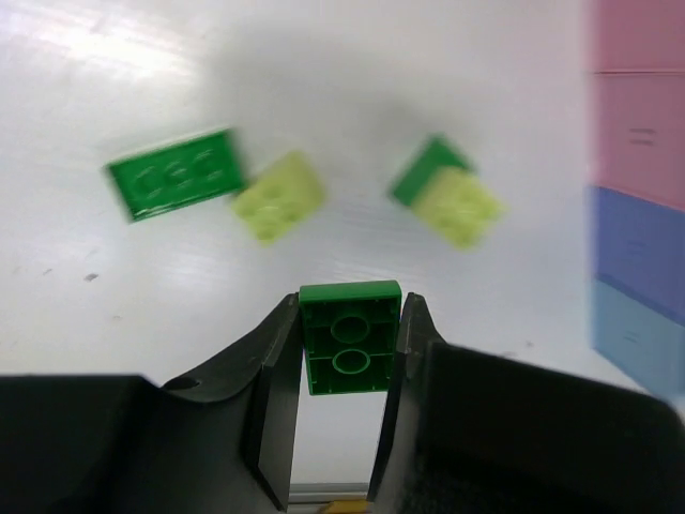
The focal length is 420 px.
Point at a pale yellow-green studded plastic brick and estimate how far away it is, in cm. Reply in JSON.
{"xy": [286, 193], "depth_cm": 22.3}
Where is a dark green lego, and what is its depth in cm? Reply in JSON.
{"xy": [350, 320], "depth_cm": 14.1}
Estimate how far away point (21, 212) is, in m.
0.214
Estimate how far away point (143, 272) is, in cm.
24.1
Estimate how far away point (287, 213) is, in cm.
22.5
